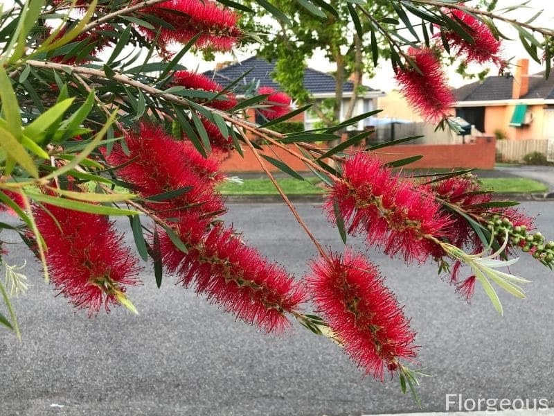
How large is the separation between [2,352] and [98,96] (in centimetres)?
302

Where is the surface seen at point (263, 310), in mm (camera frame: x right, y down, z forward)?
(-13, 97, 528)

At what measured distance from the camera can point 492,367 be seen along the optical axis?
300 cm

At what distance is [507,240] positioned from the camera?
505mm

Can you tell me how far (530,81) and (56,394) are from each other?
69.8 ft

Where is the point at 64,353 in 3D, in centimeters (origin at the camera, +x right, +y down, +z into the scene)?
(-121, 83, 317)

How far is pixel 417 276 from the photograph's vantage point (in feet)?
15.1

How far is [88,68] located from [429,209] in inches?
15.0

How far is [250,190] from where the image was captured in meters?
8.73

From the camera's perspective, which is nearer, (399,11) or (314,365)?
(399,11)

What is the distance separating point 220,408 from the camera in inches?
103

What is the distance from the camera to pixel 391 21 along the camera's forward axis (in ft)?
2.73

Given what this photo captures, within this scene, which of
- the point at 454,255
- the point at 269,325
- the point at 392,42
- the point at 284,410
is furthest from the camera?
the point at 284,410

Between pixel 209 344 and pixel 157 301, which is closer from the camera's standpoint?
pixel 209 344

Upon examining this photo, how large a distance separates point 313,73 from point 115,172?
47.8 ft

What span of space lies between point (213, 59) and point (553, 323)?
126 inches

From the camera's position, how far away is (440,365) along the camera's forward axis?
9.91 ft

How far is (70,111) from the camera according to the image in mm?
657

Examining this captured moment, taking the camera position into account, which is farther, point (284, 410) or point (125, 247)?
point (284, 410)

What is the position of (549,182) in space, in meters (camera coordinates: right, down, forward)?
(5.22, -0.50, 10.66)

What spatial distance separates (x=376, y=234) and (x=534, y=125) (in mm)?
20286

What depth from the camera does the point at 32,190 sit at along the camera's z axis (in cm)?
28

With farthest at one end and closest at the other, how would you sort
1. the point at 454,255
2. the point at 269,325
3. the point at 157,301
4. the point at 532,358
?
the point at 157,301 → the point at 532,358 → the point at 269,325 → the point at 454,255
